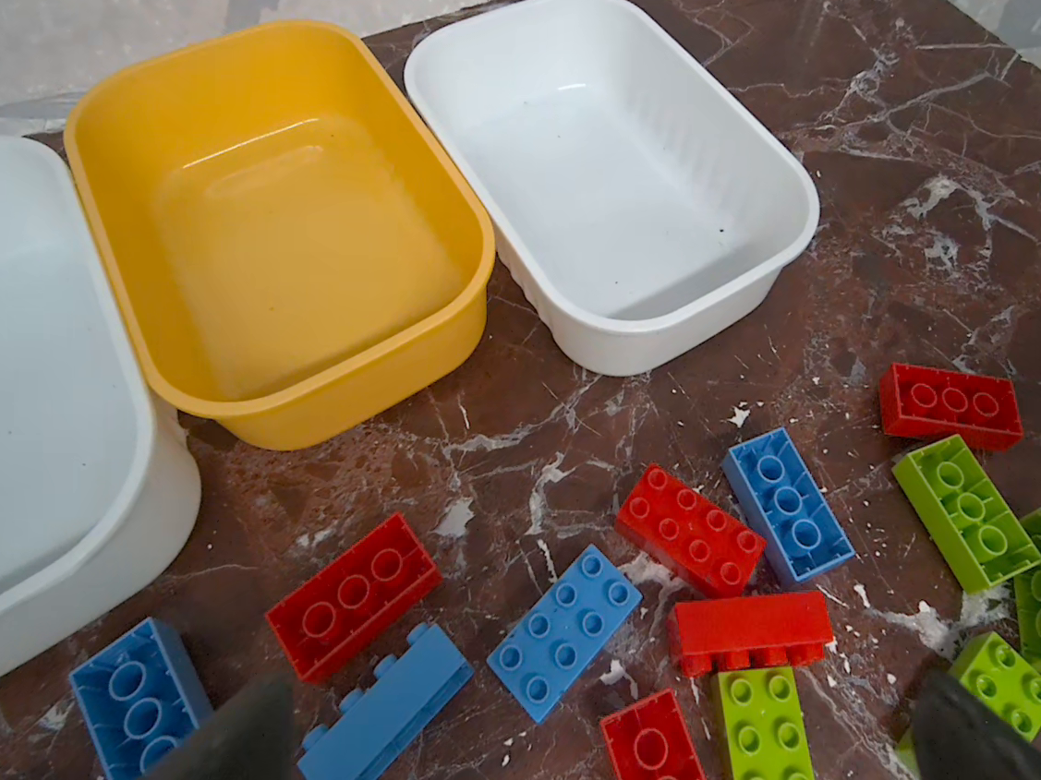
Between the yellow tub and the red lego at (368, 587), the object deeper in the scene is the yellow tub.
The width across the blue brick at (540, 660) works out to three centimetres.
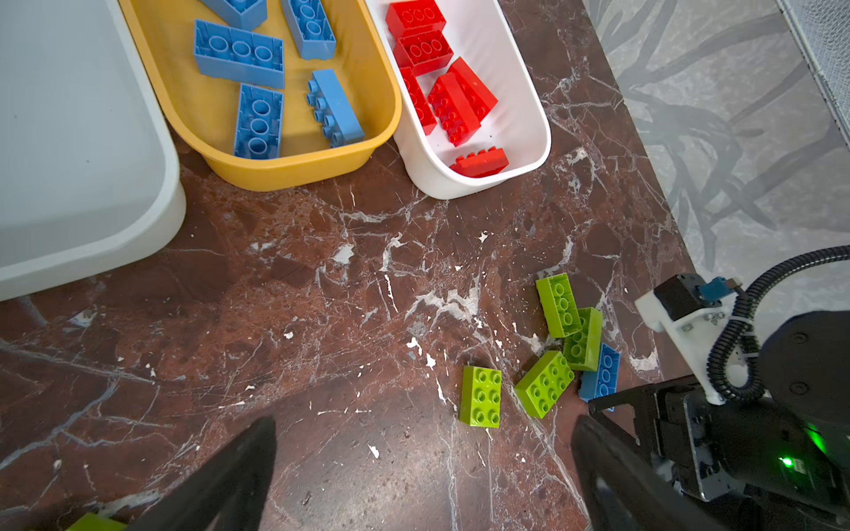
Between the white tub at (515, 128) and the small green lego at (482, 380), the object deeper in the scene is the white tub.
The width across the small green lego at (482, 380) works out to four centimetres.
